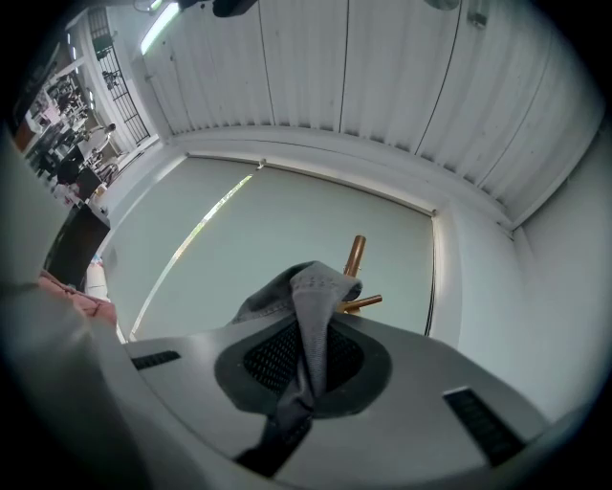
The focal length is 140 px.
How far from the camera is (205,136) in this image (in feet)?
6.039

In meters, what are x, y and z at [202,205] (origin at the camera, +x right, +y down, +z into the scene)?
(-1.110, -0.356, 1.336)

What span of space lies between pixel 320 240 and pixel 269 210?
1.785 feet

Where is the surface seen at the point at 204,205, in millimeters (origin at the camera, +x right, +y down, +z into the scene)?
(-1083, -354, 1336)

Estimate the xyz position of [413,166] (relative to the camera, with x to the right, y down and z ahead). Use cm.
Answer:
(101.2, -68.4, 109.7)

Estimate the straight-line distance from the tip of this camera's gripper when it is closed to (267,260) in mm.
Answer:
944

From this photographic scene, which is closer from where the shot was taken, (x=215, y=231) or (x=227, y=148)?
(x=215, y=231)

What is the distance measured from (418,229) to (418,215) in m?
0.178

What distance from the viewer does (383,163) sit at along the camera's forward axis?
1200 mm

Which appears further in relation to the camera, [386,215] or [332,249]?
[386,215]

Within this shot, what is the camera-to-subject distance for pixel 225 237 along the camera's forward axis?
111.4 cm

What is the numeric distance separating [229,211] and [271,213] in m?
0.421

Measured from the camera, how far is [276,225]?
116.4 centimetres

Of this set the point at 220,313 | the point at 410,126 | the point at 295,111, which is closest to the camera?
the point at 220,313

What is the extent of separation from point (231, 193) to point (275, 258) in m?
0.927

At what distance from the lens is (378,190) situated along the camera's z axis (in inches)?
51.25

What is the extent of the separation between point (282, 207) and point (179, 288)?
1099 millimetres

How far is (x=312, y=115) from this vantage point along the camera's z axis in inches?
51.07

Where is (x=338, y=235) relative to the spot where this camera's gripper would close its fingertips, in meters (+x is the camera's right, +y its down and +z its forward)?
(0.253, -0.074, 0.995)

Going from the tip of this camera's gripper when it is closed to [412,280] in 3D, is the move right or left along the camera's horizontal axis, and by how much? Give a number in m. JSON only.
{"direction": "right", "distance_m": 0.776}

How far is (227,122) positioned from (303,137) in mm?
1415

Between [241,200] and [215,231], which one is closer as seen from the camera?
[215,231]

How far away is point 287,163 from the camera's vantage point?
5.100ft

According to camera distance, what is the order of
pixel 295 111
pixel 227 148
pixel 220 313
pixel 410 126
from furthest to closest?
pixel 227 148 → pixel 295 111 → pixel 410 126 → pixel 220 313

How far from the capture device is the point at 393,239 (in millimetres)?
1072

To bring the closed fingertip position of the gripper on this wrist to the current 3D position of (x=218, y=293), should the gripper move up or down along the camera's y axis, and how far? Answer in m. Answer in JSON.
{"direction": "down", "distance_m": 0.325}

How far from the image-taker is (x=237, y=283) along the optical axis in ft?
3.008
